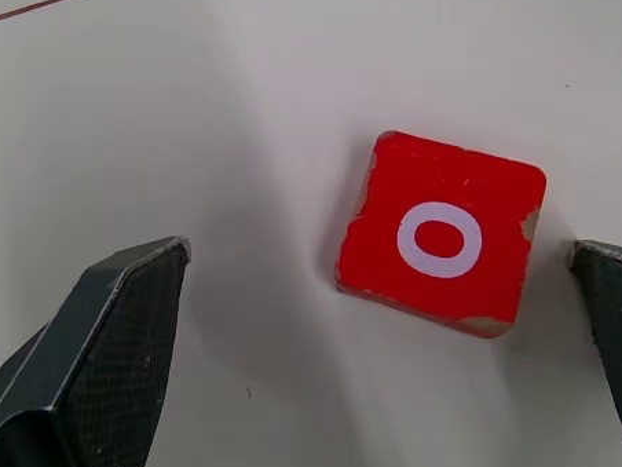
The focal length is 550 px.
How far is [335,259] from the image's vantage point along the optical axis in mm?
107

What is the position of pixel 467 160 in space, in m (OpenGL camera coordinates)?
(0.029, 0.014, -0.102)

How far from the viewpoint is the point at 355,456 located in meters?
0.095

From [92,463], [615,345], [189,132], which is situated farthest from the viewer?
[189,132]

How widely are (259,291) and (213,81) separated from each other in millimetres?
50

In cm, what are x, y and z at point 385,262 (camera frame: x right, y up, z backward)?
(1.3, -0.5, -9.8)

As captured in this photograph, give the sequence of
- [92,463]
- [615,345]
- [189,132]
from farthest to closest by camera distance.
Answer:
[189,132]
[615,345]
[92,463]

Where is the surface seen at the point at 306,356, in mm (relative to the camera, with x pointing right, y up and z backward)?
(-1, -23, -101)

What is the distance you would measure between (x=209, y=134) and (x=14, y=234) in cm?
4.6

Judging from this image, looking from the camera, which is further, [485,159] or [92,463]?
[485,159]

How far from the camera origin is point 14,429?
5.5 cm

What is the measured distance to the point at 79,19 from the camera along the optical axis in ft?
0.420

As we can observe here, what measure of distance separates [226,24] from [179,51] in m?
0.013

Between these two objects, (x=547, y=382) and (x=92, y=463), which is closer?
(x=92, y=463)

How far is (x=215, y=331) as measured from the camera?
0.337ft

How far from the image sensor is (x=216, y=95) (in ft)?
0.393

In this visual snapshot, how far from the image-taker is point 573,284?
0.343ft

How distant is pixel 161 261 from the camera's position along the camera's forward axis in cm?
8.9

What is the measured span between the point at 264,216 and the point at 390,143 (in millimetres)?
29

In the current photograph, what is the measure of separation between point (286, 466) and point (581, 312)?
61 mm

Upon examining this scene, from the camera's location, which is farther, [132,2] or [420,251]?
[132,2]

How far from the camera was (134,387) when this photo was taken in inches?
2.87
